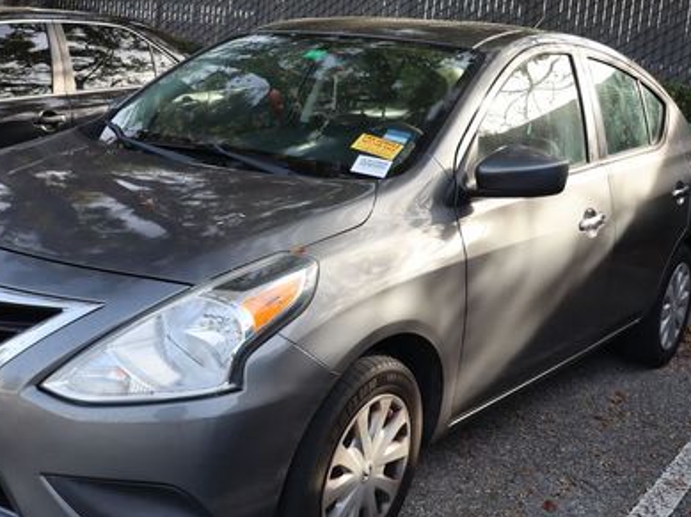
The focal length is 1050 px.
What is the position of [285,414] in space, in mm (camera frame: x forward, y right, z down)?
(2758, -160, 413)

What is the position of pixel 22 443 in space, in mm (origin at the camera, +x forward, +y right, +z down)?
(2641, -833, 477)

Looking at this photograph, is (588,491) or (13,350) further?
(588,491)

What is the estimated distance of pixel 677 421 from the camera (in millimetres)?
4815

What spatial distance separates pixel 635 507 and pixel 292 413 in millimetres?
1733

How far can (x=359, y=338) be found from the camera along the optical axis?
2.98 meters

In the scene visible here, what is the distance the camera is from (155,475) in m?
2.63

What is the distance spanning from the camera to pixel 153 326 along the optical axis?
270 centimetres

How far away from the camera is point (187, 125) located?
4000mm

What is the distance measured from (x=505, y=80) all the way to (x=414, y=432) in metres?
1.41

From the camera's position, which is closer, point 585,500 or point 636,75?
point 585,500

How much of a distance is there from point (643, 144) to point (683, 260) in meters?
0.75

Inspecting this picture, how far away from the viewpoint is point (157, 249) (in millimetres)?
2899

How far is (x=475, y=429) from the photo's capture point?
4436mm

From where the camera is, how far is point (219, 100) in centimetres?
409

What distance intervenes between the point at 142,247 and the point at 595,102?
2371mm

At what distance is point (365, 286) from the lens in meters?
3.05

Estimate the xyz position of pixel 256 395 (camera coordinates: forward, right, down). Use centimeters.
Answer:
(269, -23, 35)

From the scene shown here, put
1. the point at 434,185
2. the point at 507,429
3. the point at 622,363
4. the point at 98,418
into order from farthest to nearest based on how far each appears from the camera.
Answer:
1. the point at 622,363
2. the point at 507,429
3. the point at 434,185
4. the point at 98,418

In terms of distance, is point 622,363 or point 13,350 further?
point 622,363

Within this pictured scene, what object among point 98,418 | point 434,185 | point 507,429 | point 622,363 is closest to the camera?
point 98,418

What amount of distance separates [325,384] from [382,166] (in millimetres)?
949

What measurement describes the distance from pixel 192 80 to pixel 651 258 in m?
2.19
